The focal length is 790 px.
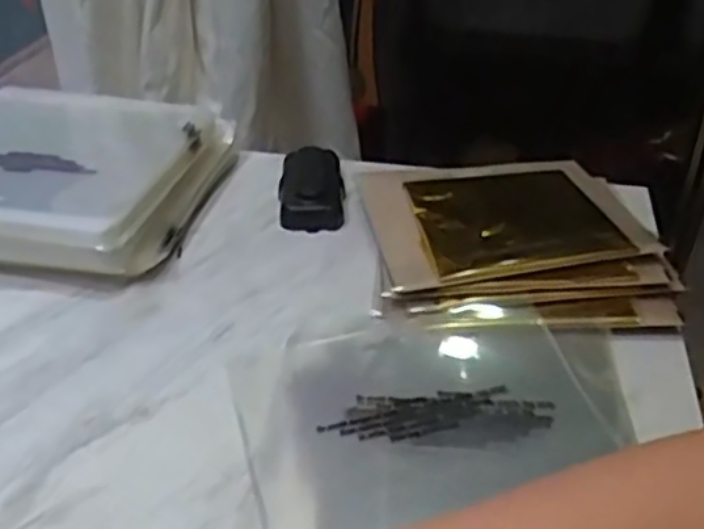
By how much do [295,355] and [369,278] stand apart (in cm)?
8.7

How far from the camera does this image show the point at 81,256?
1.781ft

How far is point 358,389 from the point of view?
47.0 centimetres

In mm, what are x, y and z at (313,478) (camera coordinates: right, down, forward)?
(-20, 113, 419)

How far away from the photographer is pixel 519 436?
0.440 m

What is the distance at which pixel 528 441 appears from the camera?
436mm

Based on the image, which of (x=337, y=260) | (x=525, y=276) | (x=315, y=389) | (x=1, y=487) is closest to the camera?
(x=1, y=487)

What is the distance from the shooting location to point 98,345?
1.656ft

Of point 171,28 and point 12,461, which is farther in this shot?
point 171,28

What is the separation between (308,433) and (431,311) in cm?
12.2

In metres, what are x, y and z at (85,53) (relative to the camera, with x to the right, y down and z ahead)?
(-0.288, -0.229, 0.865)

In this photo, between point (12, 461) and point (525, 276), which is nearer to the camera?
point (12, 461)

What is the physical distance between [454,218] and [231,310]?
177mm

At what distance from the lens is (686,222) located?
1.116 meters

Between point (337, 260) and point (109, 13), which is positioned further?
point (109, 13)

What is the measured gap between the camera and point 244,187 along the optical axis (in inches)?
26.86

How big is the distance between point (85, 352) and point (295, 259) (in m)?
0.167

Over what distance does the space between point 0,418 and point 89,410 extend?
0.048m

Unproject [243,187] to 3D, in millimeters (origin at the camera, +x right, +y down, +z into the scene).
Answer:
(-93, -66, 681)

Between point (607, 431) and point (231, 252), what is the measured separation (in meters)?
0.302

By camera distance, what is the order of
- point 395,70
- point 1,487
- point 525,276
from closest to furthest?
1. point 1,487
2. point 525,276
3. point 395,70

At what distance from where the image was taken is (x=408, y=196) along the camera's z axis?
24.11 inches

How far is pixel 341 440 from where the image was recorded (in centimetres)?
44.2
